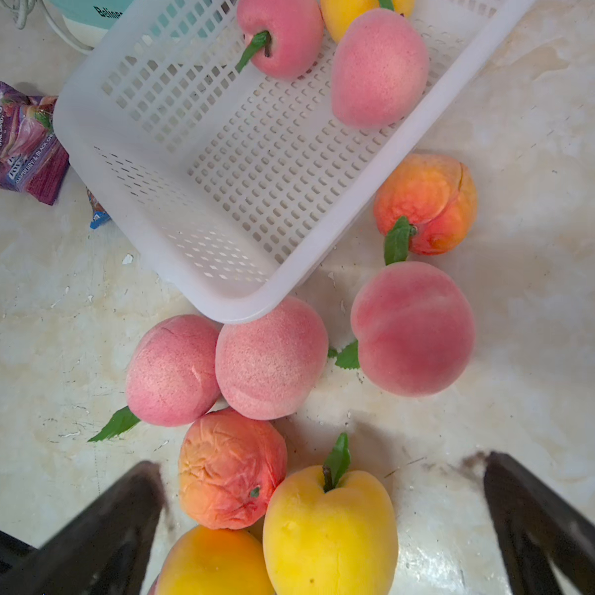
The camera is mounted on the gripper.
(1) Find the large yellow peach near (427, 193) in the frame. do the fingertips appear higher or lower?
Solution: In the frame, the fingertips appear lower than the large yellow peach near (427, 193).
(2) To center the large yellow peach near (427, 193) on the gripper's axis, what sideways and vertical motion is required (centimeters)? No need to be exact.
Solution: You point straight at the large yellow peach near (427, 193) after moving 7 cm right and 4 cm up.
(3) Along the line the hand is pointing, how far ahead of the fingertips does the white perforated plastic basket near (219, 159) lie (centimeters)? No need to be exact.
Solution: The forward distance from the fingertips along the tool axis to the white perforated plastic basket is 30 cm.
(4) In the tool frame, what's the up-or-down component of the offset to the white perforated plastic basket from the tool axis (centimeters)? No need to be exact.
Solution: In the gripper's frame, the white perforated plastic basket sits relative to its pointing line, up or down, at 4 cm up.
